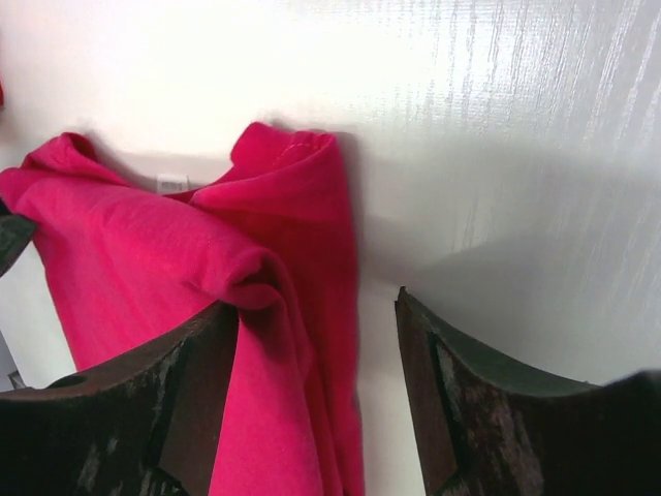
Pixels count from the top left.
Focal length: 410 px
Q: What's the z-distance of the cloth near (134, 248) from the camera?
A: Close to 158 mm.
Q: Is the surface at (634, 91) or is the surface at (565, 332) the farther one from the camera?
A: The surface at (565, 332) is the farther one.
Q: Can you tell how far the surface at (104, 324) is from the camera?
A: It's 245 mm away.
